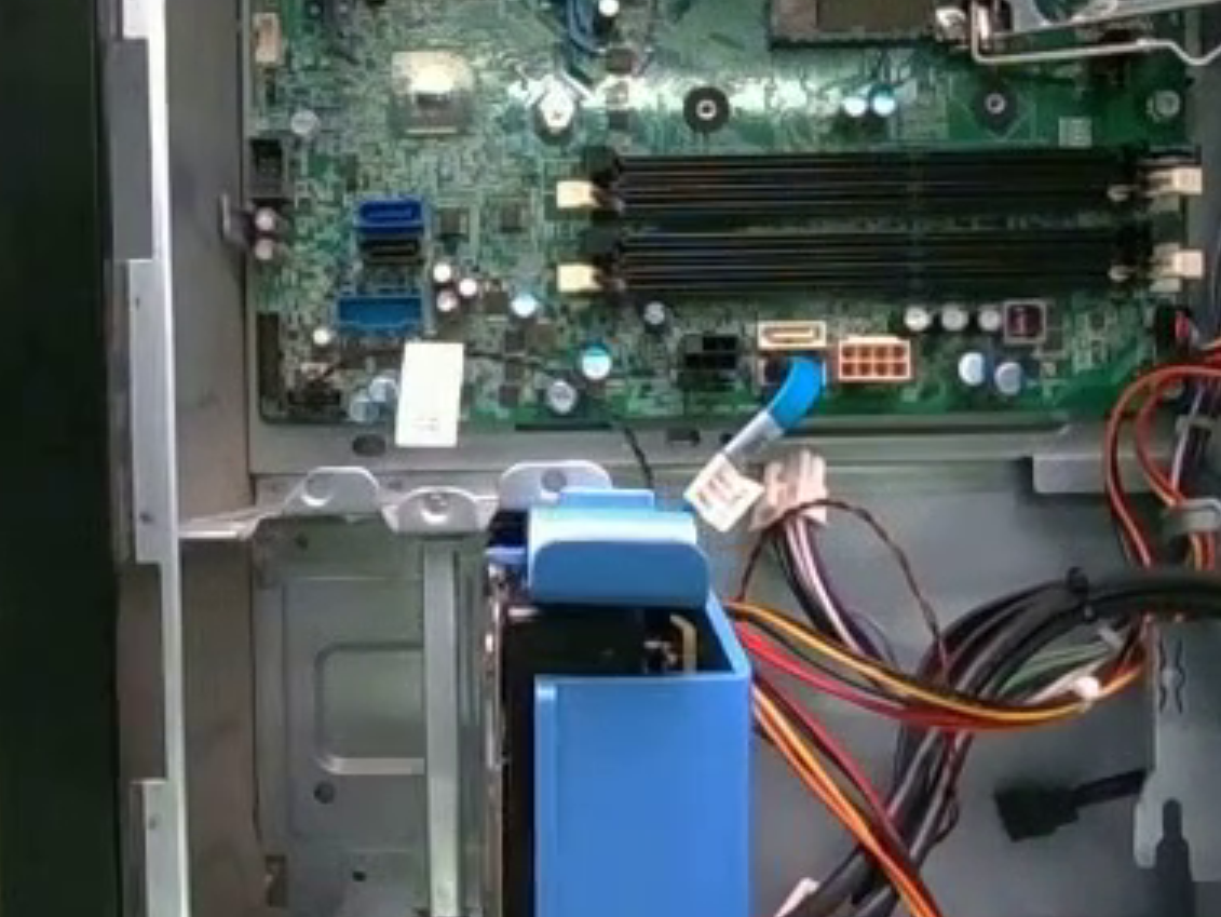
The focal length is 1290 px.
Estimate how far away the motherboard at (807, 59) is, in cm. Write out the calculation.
Actual size ≈ 24.6 cm
Endpoints: (251, 59), (1196, 59)
Apparent size = 1196 - 251 = 945 px
Distance = focal length × actual size / apparent size = 1290 × 24.6 / 945 = 33.6 cm
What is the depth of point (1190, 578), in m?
0.281
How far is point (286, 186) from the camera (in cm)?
32.9
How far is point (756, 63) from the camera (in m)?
0.336
